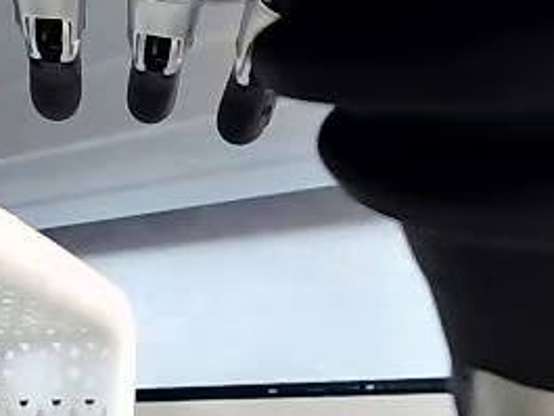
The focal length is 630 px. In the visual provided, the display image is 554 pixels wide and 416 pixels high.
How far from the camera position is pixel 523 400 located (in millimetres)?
74

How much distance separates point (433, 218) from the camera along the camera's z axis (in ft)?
0.197

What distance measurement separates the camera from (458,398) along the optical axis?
0.085 m

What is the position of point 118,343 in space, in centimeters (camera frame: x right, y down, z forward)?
(-7.7, 6.6, 29.3)

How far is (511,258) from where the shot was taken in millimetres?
61

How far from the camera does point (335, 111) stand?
0.219ft

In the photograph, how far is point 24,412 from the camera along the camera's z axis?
0.289 m

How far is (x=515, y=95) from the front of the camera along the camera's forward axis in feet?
0.169

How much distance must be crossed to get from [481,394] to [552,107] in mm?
40

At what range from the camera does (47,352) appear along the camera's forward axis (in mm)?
296

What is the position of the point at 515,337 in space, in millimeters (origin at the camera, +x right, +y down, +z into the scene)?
(24, 13, 69)

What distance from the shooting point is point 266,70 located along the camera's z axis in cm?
6.5

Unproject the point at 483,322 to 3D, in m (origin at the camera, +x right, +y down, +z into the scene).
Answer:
(0.021, 0.012, 0.070)

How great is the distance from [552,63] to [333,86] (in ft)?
0.060
